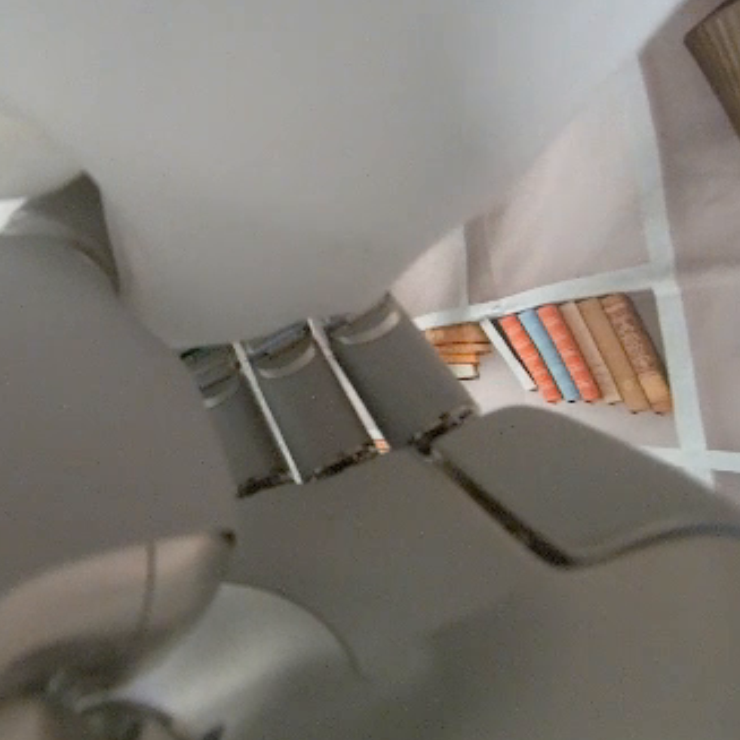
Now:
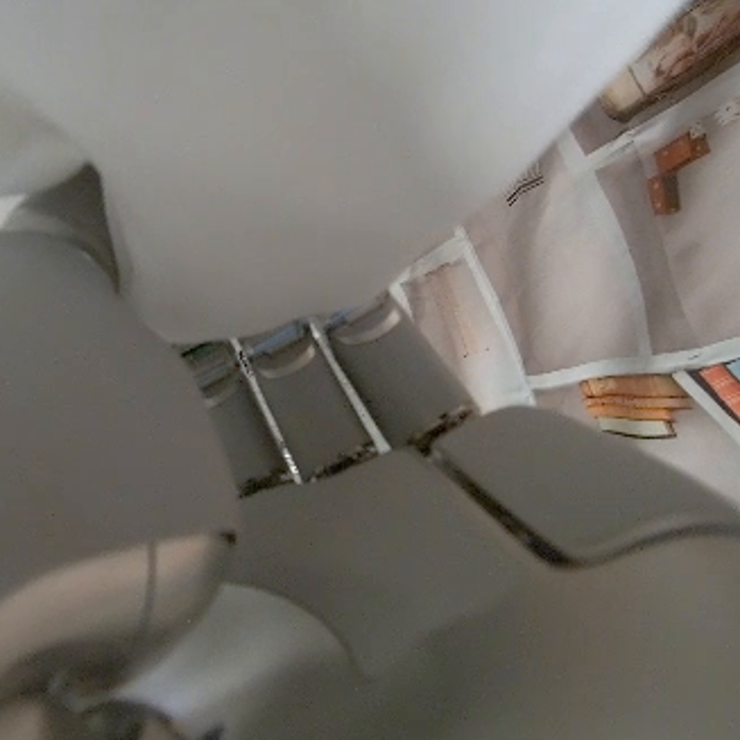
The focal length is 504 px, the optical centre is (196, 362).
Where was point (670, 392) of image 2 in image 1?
[478, 338]
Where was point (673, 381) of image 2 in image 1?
[480, 328]
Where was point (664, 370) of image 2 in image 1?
[475, 318]
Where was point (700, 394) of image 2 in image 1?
[498, 340]
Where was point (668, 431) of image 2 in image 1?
[475, 372]
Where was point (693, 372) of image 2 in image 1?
[494, 320]
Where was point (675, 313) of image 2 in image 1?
[486, 268]
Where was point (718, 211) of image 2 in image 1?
[521, 177]
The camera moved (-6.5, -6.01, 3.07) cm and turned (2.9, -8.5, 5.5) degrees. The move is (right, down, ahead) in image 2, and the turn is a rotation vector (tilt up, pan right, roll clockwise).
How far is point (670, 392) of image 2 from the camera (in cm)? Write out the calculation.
Same point in image 1: (478, 338)
Lens distortion: small
With the camera's turn undone = (478, 338) rotated by (-2.9, 8.5, -5.5) degrees = (582, 329)
Shift in x = 582 - 670 = -88 px
Pixels from centre = 582 - 196 = 386 px
Depth = (focal length × move right - pixels from centre × move ahead) / shift = (504 × (-6.5) - 386 × 3.07) / (-88) = (-3276 - 1185.02) / (-88) = -4461.02 / (-88) = 50.7 cm
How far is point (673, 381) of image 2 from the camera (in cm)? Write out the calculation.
Same point in image 1: (480, 328)
Lens distortion: small
With the camera's turn undone = (480, 328) rotated by (-2.9, 8.5, -5.5) degrees = (583, 318)
Shift in x = 583 - 673 = -90 px
Pixels from centre = 583 - 196 = 387 px
Depth = (focal length × move right - pixels from centre × move ahead) / shift = (504 × (-6.5) - 387 × 3.07) / (-90) = (-3276 - 1188.09) / (-90) = -4464.09 / (-90) = 49.6 cm
